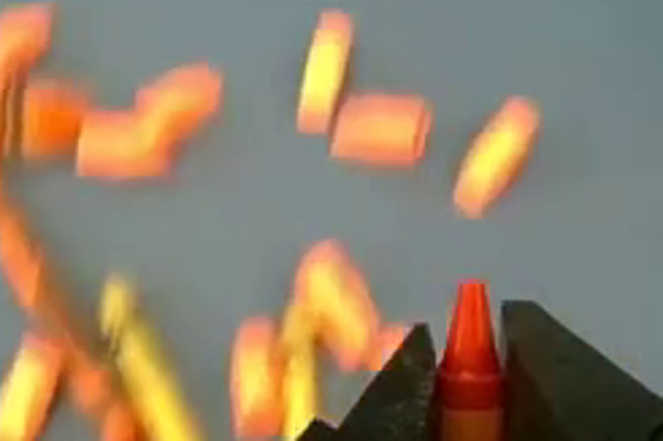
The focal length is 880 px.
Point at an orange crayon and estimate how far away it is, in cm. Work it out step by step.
Position in the image: (382, 123)
Edges: (334, 131), (428, 131)
Apparent span = 428 - 334 = 94 px
Physical span ≈ 2.6 cm
Distance from the camera = focal length · physical span / apparent span = 880 · 2.6 / 94 = 24.3 cm
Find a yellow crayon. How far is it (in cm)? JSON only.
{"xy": [136, 358], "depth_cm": 20.7}
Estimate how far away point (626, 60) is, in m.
0.249
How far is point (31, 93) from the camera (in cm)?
24.7
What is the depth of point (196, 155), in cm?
24.0
